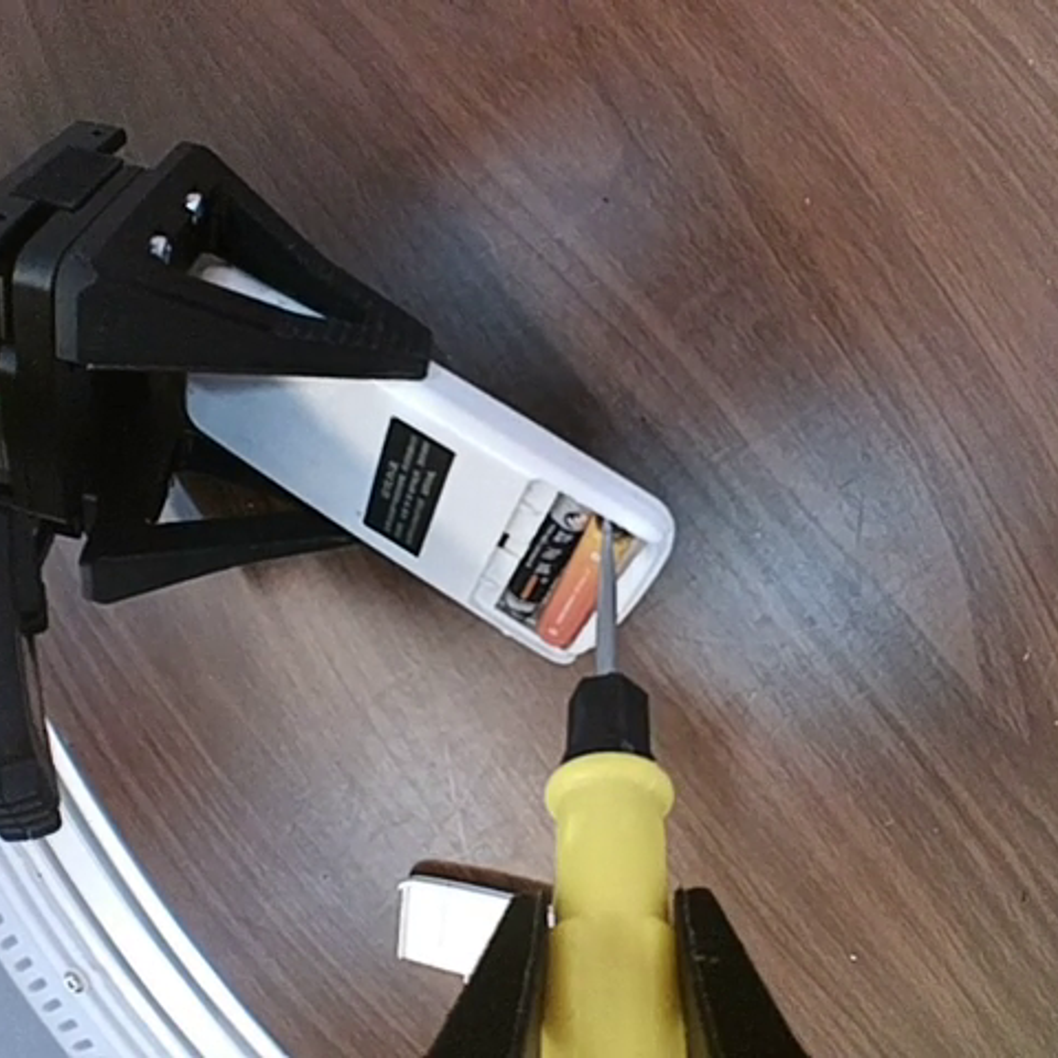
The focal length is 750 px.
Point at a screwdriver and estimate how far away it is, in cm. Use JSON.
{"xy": [611, 981], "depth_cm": 6.9}
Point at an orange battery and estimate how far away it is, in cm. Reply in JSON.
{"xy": [571, 605], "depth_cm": 17.5}
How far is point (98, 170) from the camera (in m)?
0.119
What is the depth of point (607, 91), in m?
0.199
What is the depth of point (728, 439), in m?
0.197
